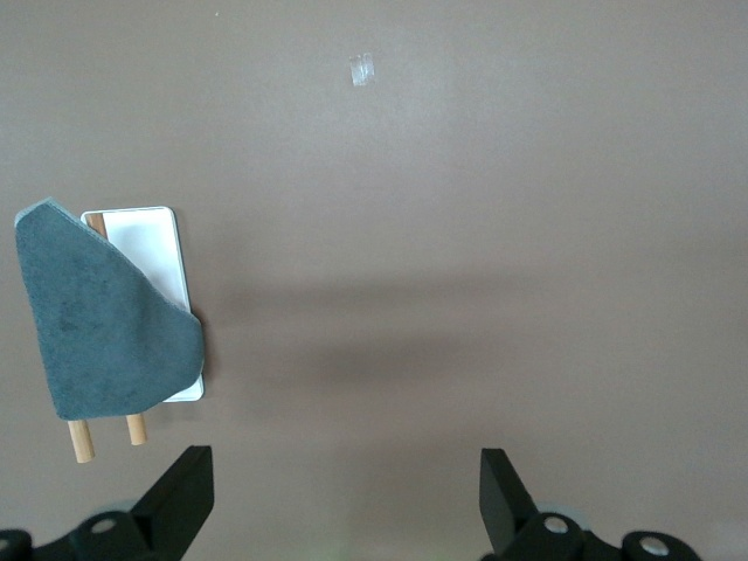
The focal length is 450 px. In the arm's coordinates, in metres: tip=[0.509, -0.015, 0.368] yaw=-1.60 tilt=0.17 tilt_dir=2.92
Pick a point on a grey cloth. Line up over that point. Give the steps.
Grey cloth: at (120, 347)
Spot straight below the gripper: (378, 258)
Offset right in the image ≈ -0.246 m
Offset up in the image ≈ -0.061 m
Image right, in the arm's axes = (cos(yaw), sin(yaw)) = (cos(-1.60), sin(-1.60)) = (-0.029, -1.000)
Image up, in the arm's axes = (-sin(yaw), cos(yaw)) = (1.000, -0.029)
Move = offset right * image right + offset up * image up = -0.246 * (-0.029, -1.000) + (-0.061) * (1.000, -0.029) = (-0.054, 0.248) m
Goal = tip + move = (0.509, -0.015) + (-0.054, 0.248) = (0.455, 0.233) m
Length of the move = sqrt((-0.054)^2 + 0.248^2) = 0.254 m
Lined up already (within 0.02 m)? 0.254 >= 0.02, so no
